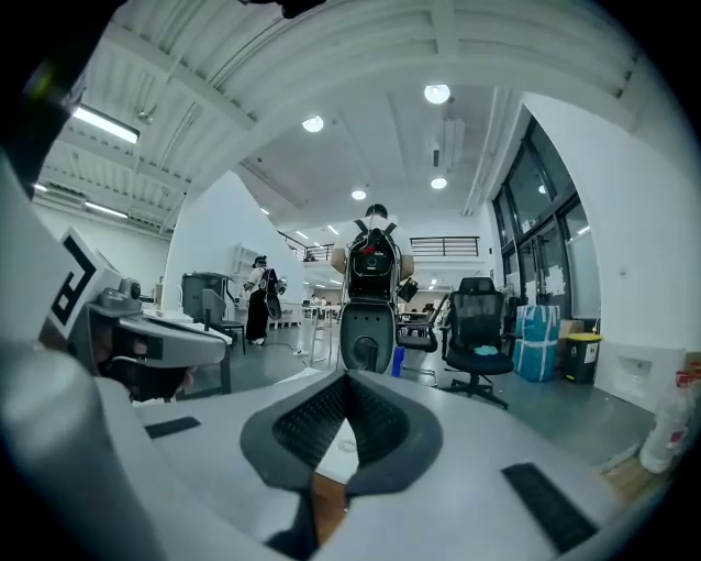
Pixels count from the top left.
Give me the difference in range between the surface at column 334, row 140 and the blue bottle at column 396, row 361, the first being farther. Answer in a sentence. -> It's 3.53 m farther away.
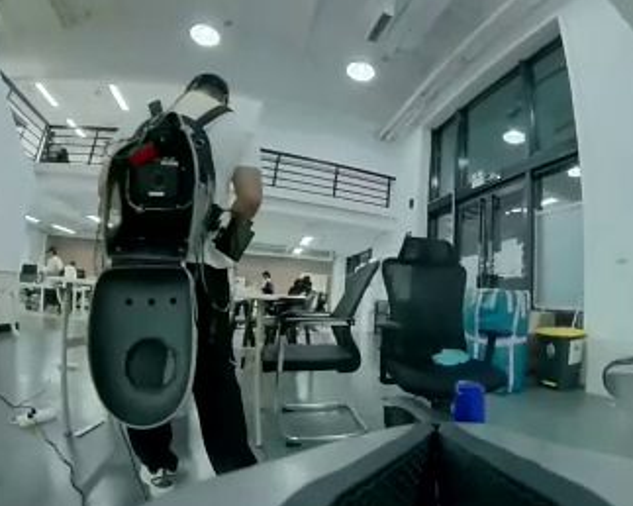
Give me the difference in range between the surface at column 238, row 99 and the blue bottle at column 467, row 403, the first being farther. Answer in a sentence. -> It's 5.56 m farther away.
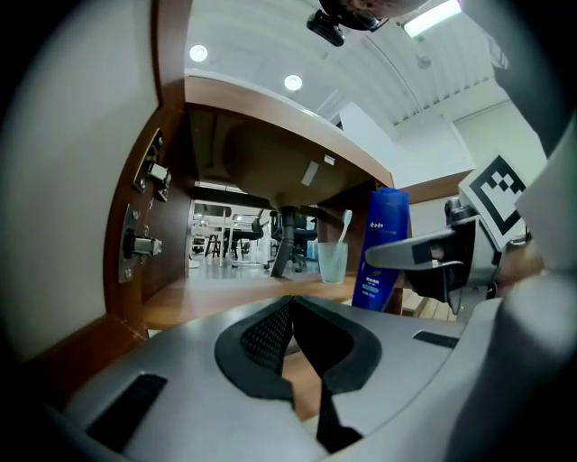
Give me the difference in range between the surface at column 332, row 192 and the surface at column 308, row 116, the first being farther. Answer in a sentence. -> It's 0.20 m farther away.
